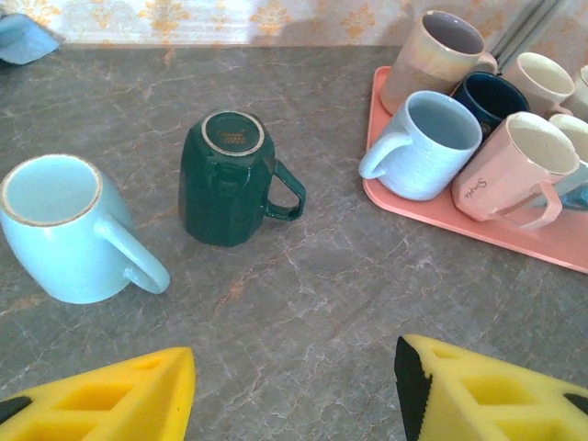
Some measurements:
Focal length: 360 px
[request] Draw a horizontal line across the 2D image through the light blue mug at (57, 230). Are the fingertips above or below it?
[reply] below
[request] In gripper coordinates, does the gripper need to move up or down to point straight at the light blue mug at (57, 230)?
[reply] down
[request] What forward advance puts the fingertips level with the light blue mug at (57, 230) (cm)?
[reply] 11.9 cm
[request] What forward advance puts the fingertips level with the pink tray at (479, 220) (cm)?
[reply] 32.6 cm
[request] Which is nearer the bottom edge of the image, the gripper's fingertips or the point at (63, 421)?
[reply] the point at (63, 421)
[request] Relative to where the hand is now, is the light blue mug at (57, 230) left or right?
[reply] left
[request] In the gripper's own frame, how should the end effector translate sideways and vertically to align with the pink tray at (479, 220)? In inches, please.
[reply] right by 8.8 in, then down by 4.6 in
